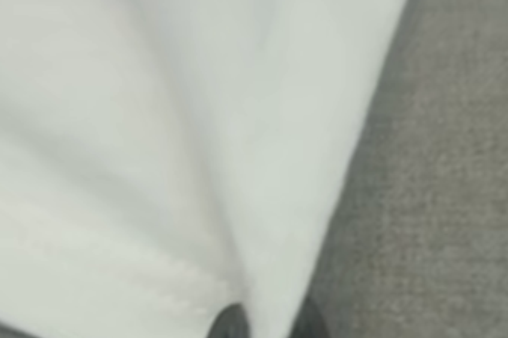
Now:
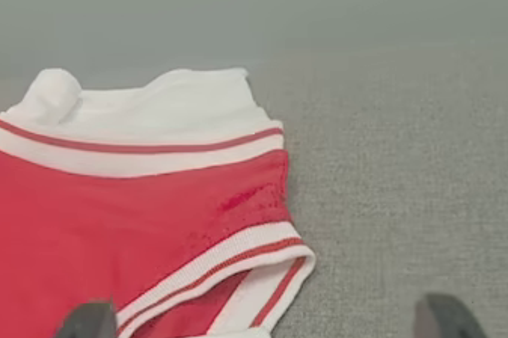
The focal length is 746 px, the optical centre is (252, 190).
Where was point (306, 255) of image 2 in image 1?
out of view
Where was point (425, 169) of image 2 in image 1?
out of view
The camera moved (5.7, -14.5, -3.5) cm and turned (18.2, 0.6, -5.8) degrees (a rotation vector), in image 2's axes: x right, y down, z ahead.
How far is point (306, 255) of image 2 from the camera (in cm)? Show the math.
Match in image 1: out of view, so can't triangulate
Depth by eye ≈ 26.5 cm
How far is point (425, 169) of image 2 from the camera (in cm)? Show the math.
Match in image 1: out of view, so can't triangulate
Depth by eye ≈ 30.9 cm
